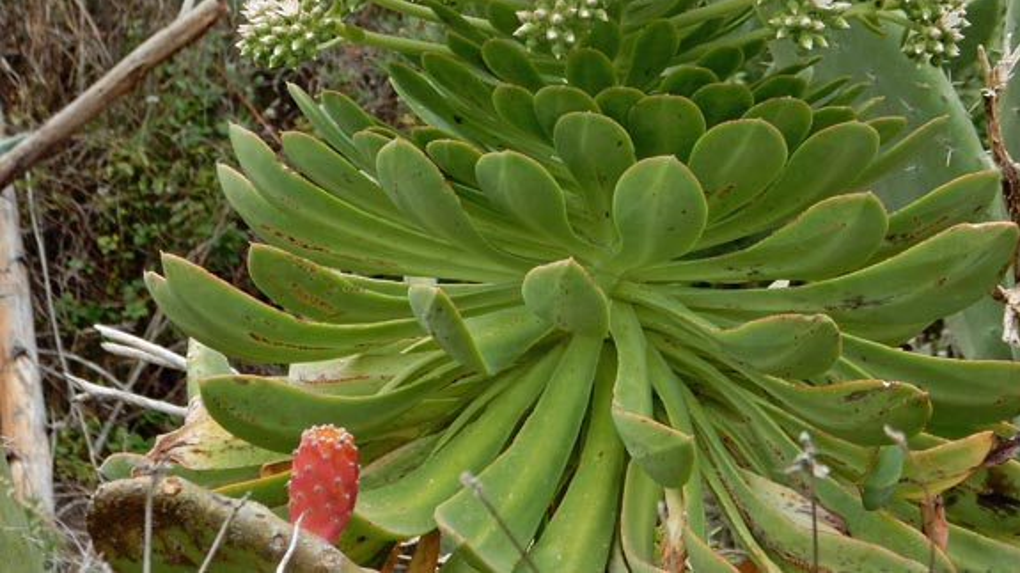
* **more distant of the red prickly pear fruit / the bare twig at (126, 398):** the bare twig
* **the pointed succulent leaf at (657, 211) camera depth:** 4 ft
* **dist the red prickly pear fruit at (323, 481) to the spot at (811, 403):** 1 ft
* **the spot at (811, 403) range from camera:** 4 ft
